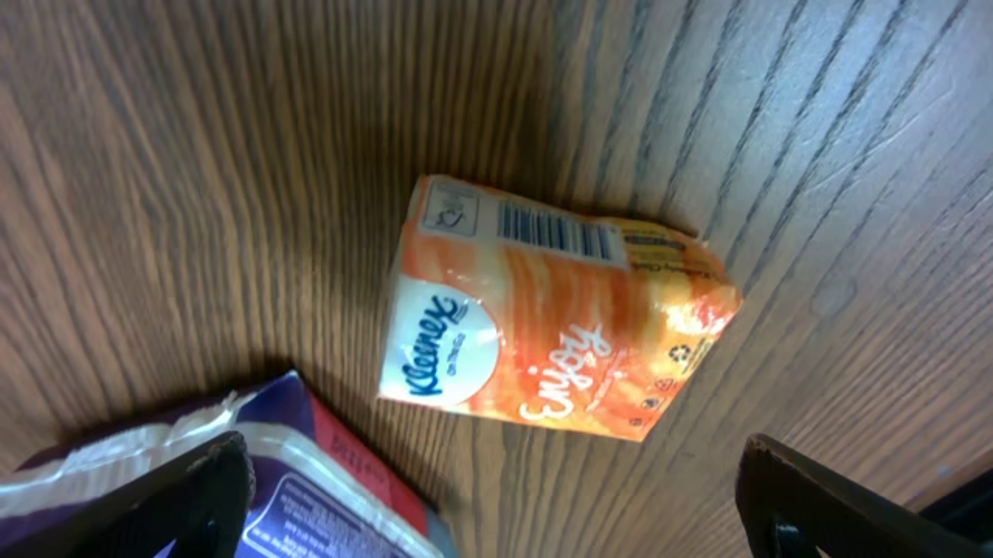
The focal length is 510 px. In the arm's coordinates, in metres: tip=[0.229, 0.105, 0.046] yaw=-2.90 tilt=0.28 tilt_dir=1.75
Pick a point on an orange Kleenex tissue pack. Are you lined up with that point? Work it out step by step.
Orange Kleenex tissue pack: pixel (563, 310)
Where the gripper would land: (493, 367)
Offset right in the image ≈ 0.014 m
Offset up in the image ≈ 0.014 m
Image right, in the arm's axes = (cos(yaw), sin(yaw)) = (cos(-2.90), sin(-2.90)) = (-0.971, -0.239)
Image up, in the arm's axes = (-sin(yaw), cos(yaw)) = (0.239, -0.971)
Move = offset right × image right + offset up × image up = 0.014 × (-0.971, -0.239) + 0.014 × (0.239, -0.971) = (-0.010, -0.017) m
Goal = tip + move = (0.229, 0.105) + (-0.010, -0.017) = (0.219, 0.088) m
Distance to move = √((-0.010)² + (-0.017)²) = 0.01972 m
Lined up (within 0.02 m)? 0.01972 < 0.02, so yes
